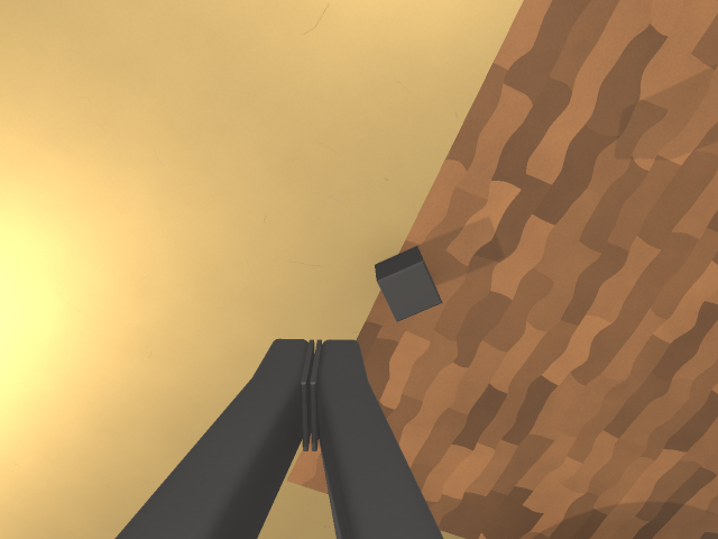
[request] Out of the point at <668, 439> and the block at <406, 284>, which is closer in?
[reply] the block at <406, 284>
[request] Who is nearer to the camera, the point at <6, 207> or the point at <101, 465>?
[reply] the point at <6, 207>
[request] How far away does the point at <43, 400> sit from the point where this was shot?
[reply] 0.221 m
